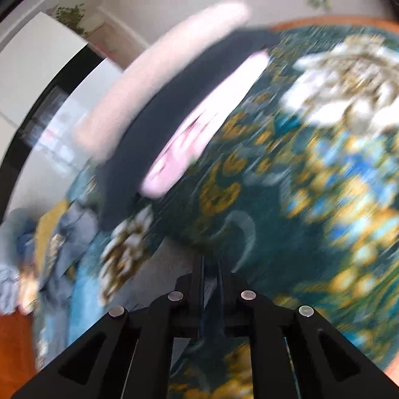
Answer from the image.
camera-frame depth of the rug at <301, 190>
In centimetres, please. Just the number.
11.7

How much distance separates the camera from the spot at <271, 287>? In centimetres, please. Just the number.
10.0

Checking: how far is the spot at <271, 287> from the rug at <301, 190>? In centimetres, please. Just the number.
6.8

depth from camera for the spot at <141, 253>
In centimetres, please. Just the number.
19.9

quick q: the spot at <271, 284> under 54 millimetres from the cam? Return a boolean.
False

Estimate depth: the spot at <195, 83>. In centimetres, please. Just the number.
18.0

